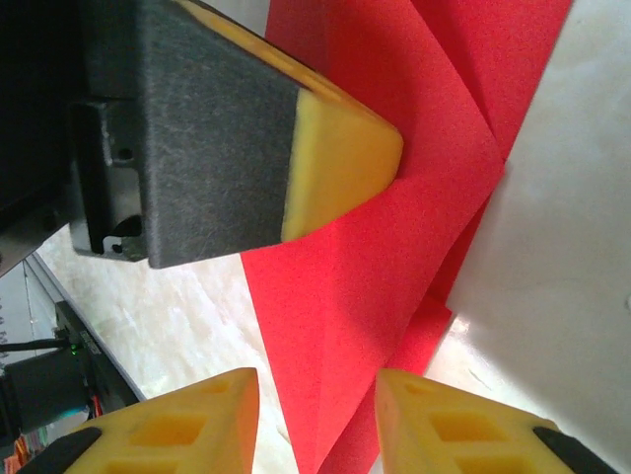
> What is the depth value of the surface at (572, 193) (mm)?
83 millimeters
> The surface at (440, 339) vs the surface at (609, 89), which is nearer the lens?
the surface at (609, 89)
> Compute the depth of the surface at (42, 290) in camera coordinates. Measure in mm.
512 millimeters
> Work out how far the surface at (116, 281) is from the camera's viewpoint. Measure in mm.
296 millimeters
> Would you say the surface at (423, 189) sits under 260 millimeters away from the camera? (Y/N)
Y
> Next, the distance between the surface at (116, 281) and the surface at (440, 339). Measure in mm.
264 millimeters
